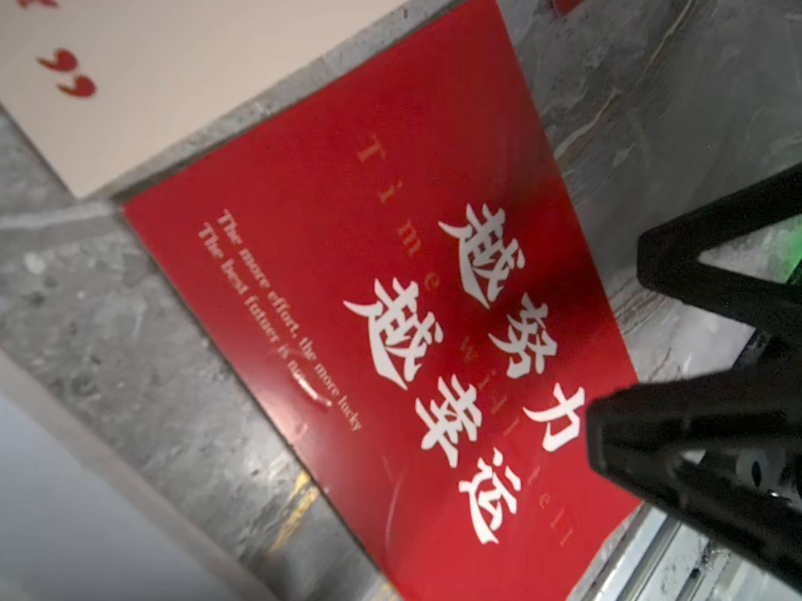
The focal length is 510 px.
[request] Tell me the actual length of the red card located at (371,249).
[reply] about 13.9 centimetres
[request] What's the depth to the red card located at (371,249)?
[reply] about 11.0 centimetres
